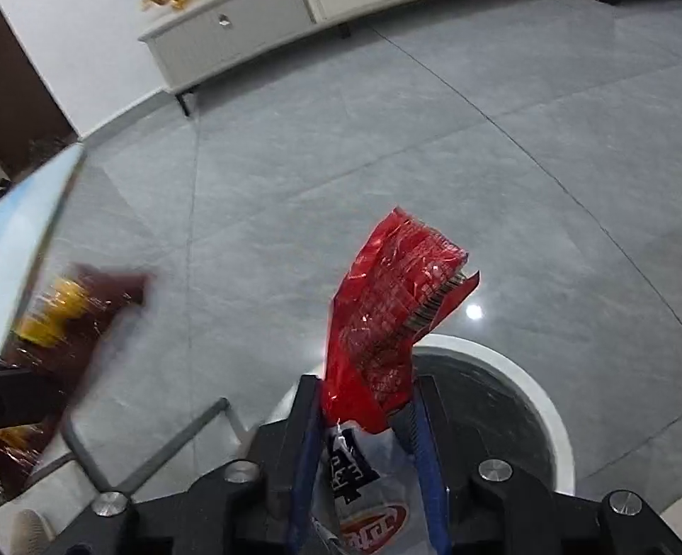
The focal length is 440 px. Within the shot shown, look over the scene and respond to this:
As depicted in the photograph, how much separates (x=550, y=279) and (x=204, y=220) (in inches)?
33.07

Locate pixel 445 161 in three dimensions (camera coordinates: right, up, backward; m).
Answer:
(0.236, 0.262, -0.946)

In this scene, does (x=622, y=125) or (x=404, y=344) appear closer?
(x=404, y=344)

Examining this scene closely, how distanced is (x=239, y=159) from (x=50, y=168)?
2.856 ft

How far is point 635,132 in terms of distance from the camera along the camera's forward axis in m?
0.826

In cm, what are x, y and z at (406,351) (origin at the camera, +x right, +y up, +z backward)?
(1.7, -1.9, -11.1)

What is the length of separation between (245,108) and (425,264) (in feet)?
5.110

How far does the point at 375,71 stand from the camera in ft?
4.506

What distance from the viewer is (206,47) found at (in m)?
1.478

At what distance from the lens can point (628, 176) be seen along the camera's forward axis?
753mm

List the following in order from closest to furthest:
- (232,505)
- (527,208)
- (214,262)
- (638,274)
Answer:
(232,505) < (638,274) < (527,208) < (214,262)

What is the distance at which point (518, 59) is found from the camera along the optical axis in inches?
46.49

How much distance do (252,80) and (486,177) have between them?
1222mm

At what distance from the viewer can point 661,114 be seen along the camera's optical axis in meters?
0.842

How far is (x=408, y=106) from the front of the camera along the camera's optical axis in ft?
3.778

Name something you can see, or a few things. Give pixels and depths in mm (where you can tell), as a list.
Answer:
- red-and-white snack bag (394, 296): 115 mm
- blurred brown bag (76, 303)

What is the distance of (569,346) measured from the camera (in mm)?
591

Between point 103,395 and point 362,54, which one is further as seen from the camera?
point 362,54
